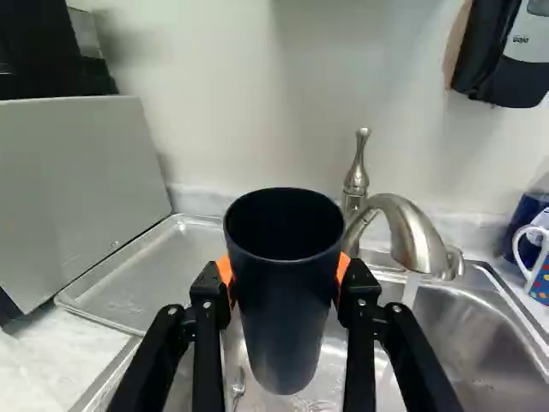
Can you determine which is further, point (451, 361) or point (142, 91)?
point (142, 91)

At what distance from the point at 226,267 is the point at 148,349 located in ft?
0.187

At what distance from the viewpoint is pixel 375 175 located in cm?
47.7

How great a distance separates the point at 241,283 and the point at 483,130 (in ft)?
1.767

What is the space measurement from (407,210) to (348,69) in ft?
1.061

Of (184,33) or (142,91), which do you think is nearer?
(184,33)

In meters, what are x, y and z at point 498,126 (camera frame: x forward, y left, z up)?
(0.380, -0.415, 0.168)

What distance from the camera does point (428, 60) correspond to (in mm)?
361

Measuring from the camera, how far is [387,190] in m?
0.486

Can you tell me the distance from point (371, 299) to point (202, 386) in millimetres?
96

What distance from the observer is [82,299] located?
35.9 cm

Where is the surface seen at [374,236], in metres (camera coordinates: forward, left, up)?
(0.515, -0.231, -0.056)

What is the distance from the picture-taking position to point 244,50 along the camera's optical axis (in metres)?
0.419

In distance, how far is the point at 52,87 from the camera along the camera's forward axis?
320 mm

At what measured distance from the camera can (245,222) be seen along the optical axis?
135 mm

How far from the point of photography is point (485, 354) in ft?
1.161
